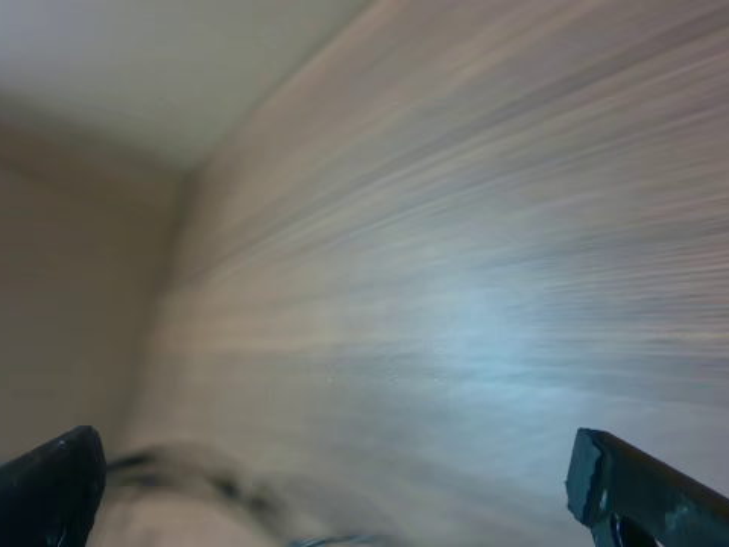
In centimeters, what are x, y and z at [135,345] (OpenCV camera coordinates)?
(-43.2, 13.6, 90.9)

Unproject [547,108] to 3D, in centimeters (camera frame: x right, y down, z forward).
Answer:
(11.0, -9.9, 29.9)

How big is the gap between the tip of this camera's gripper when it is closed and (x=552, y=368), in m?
0.184

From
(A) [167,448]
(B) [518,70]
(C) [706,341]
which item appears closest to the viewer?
(C) [706,341]

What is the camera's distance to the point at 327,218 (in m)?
0.477

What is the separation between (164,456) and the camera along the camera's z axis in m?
0.658

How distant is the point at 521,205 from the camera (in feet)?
0.965

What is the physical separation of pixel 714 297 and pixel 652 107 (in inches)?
3.98

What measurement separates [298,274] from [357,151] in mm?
133

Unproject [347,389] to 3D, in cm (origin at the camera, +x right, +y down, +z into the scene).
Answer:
(-1.4, 8.9, 37.8)

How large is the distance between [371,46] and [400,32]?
0.153 feet

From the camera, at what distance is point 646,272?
0.227 meters

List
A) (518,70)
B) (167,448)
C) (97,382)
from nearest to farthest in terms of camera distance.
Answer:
(518,70)
(167,448)
(97,382)

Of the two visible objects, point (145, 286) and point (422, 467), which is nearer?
point (422, 467)

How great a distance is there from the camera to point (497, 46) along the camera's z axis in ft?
1.147

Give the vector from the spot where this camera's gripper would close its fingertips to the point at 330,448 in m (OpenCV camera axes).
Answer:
(-0.022, 0.099, 0.278)

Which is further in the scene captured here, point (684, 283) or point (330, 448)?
point (330, 448)

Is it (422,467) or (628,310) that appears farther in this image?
(422,467)

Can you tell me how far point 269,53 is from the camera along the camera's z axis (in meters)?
0.645

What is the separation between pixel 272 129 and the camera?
2.189 feet

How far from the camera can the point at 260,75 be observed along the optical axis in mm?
687

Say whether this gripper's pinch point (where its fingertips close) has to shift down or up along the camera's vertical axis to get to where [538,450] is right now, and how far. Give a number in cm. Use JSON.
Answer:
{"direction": "down", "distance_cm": 5.2}

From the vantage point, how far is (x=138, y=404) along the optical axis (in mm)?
830

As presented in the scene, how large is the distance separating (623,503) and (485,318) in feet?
0.699

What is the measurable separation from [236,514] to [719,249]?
0.438 metres

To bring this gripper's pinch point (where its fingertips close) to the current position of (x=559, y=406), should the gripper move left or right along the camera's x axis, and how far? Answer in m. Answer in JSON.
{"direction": "right", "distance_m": 0.099}

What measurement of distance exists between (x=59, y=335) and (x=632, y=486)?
3.145ft
